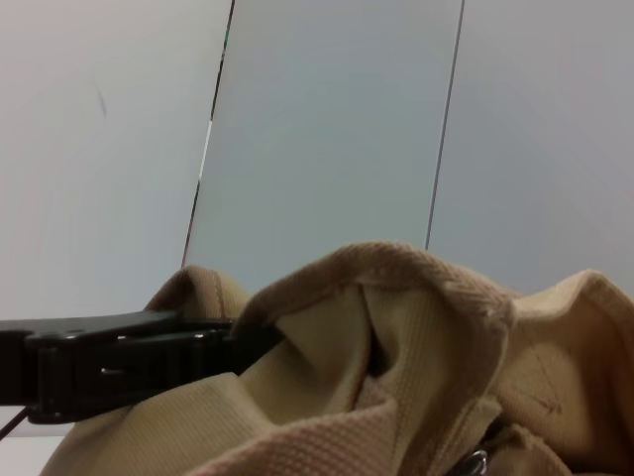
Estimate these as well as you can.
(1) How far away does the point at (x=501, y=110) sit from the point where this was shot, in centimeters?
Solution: 59.3 centimeters or so.
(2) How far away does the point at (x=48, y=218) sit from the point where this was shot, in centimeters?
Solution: 72.3 centimeters or so.
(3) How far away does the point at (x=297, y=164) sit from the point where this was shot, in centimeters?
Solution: 75.3 centimeters or so.
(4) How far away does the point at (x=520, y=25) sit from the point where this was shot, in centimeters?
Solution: 59.9 centimeters or so.
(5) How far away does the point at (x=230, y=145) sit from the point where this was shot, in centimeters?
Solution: 84.6 centimeters or so.
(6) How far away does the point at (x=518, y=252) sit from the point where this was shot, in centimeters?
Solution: 55.2 centimeters or so.
